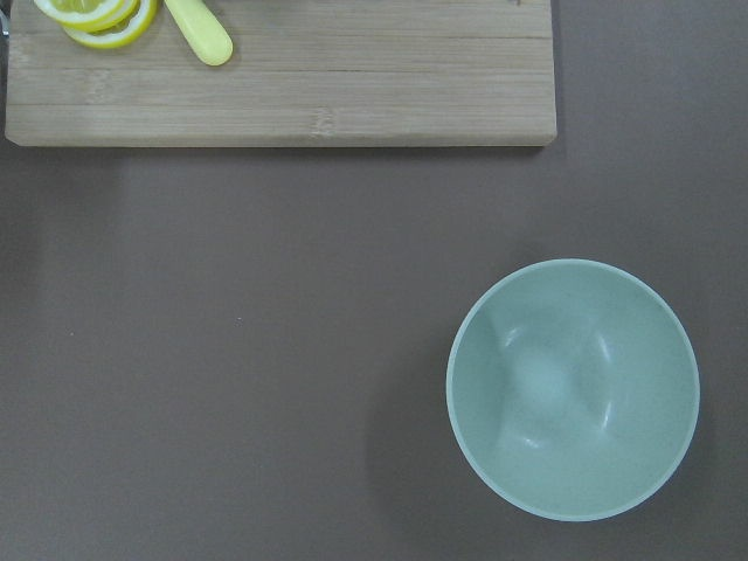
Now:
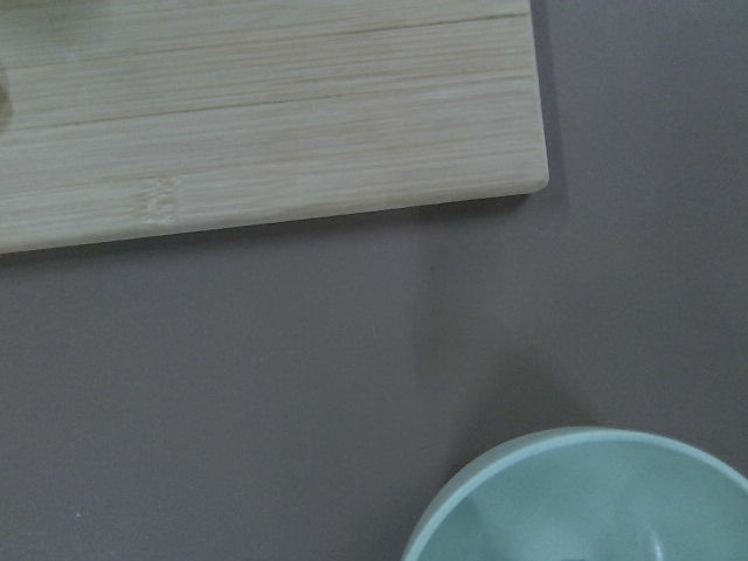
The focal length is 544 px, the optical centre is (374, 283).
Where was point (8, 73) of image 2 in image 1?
[241, 36]
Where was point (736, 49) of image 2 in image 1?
[674, 75]
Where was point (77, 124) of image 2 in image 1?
[279, 71]
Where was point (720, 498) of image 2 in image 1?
[646, 315]
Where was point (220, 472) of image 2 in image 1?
[335, 300]
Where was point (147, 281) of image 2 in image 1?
[302, 174]
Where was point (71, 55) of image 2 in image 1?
[280, 31]
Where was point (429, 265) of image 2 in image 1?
[478, 184]
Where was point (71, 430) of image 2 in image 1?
[243, 263]
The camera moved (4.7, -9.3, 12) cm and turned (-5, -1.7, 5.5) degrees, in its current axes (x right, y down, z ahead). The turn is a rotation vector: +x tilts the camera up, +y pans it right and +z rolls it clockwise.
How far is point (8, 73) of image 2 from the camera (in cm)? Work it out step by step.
Match in image 1: (241, 36)
Lens distortion: small
Without the rotation = (241, 36) rotated by (5, 1.7, -5.5) degrees = (226, -8)
Shift in x = 226 − 8 = 218 px
Pixels from centre = 226 − 374 = -148 px
Depth = (focal length × move right − pixels from centre × move ahead) ÷ shift = (544 × 4.7 − (-148) × 12) ÷ 218 = (2556.8 − (-1776)) ÷ 218 = 4332.8 ÷ 218 = 19.9 cm
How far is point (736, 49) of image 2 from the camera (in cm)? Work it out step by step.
Match in image 1: (674, 75)
Lens distortion: small
Without the rotation = (674, 75) rotated by (5, 1.7, -5.5) degrees = (683, -16)
Shift in y = -16 − 49 = -65 px
Pixels from centre = -16 − 283 = -299 px
Depth = (focal length × move down − pixels from centre × move ahead) ÷ shift = (544 × (-9.3) − (-299) × 12) ÷ (-65) = (-5059.2 − (-3588)) ÷ (-65) = -1471.2 ÷ (-65) = 22.6 cm
